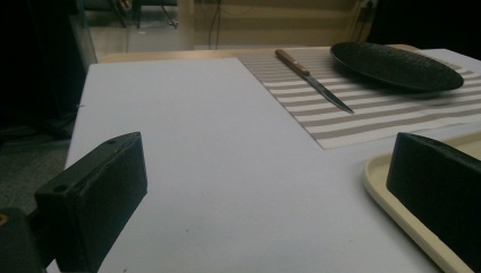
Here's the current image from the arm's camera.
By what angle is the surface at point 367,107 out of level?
1 degree
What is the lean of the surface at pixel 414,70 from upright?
84 degrees
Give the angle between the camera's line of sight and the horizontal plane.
38 degrees
